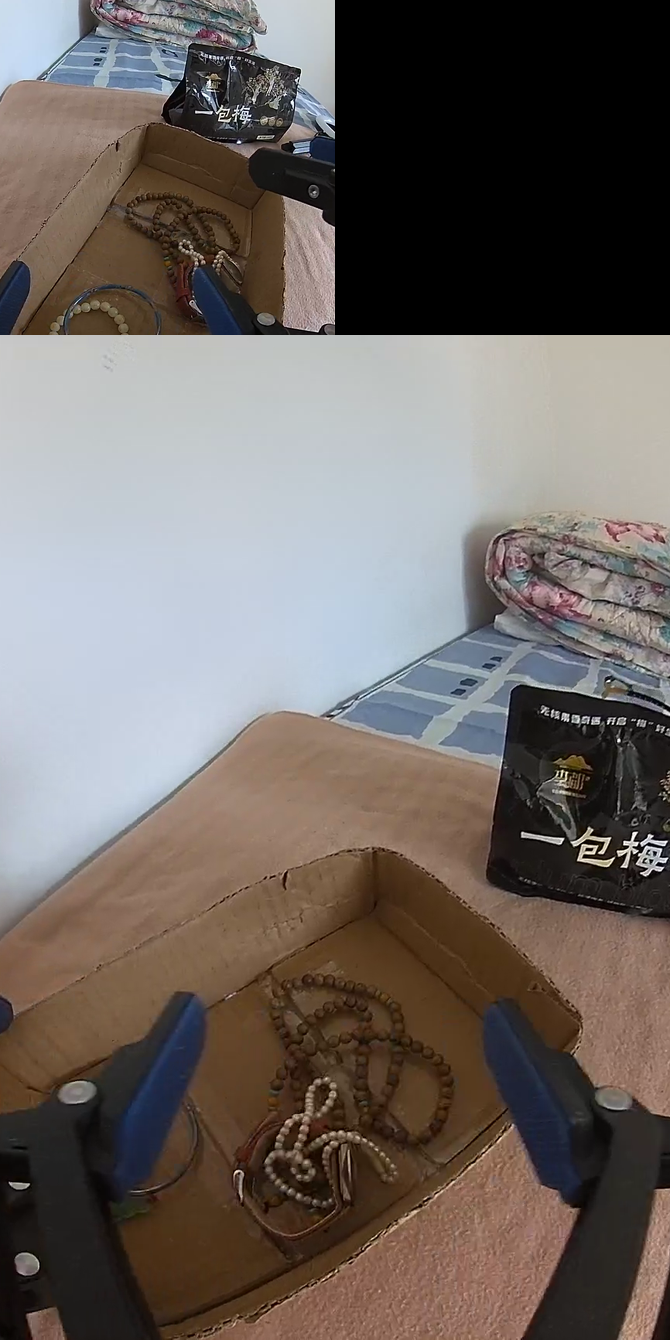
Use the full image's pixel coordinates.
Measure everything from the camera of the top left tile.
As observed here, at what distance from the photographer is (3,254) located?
18.7cm

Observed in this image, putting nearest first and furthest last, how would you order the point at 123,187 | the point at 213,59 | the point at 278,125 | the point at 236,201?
the point at 123,187 < the point at 236,201 < the point at 213,59 < the point at 278,125

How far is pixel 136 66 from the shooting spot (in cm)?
68.0

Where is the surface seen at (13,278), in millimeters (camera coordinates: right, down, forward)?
(-61, 44, 82)

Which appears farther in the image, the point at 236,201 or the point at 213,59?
the point at 213,59

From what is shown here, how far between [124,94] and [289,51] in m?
1.552

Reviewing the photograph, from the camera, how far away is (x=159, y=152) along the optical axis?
0.309 m

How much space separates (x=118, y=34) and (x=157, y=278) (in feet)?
3.251

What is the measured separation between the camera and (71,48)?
2.658 ft

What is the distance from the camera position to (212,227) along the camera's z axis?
25.7 cm

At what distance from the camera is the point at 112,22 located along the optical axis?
2.940 ft

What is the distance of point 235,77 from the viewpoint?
1.192 ft

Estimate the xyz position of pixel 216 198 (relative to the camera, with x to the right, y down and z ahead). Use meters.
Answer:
(0.059, 0.035, 0.305)

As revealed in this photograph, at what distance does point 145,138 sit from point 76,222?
0.139 m

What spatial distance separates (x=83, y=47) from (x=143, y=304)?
86.4cm

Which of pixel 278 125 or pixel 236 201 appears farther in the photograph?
pixel 278 125

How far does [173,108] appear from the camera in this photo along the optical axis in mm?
395
